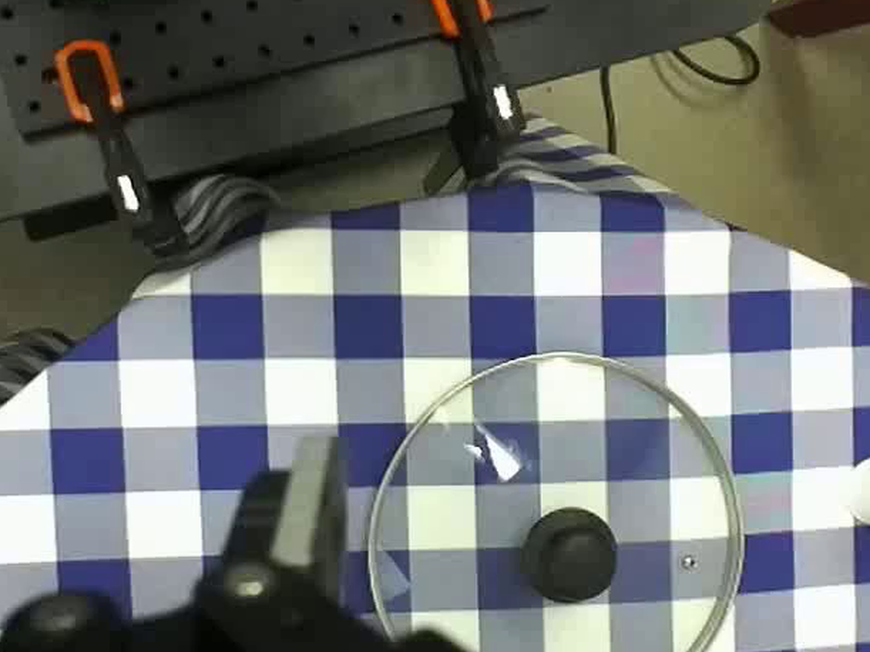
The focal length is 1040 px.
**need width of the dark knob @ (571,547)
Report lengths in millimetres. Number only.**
58

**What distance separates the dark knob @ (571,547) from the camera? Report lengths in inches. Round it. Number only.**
25

